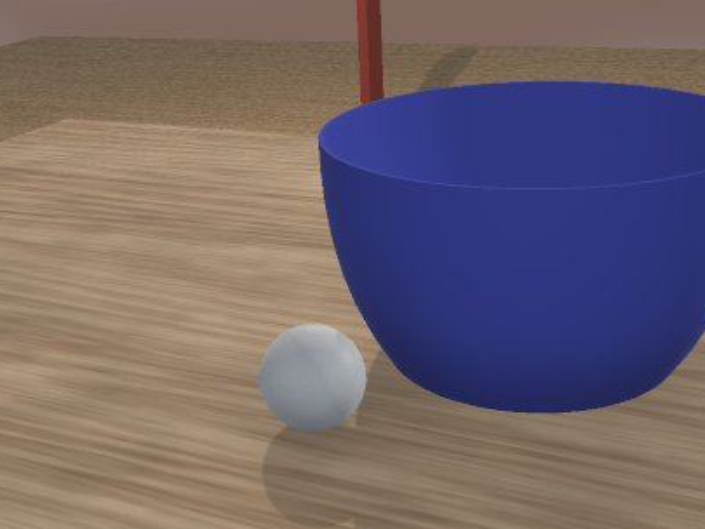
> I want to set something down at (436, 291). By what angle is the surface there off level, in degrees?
80 degrees
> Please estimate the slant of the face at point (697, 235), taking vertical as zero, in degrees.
4 degrees
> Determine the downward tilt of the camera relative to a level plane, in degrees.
21 degrees
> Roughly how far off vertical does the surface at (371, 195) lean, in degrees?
1 degree
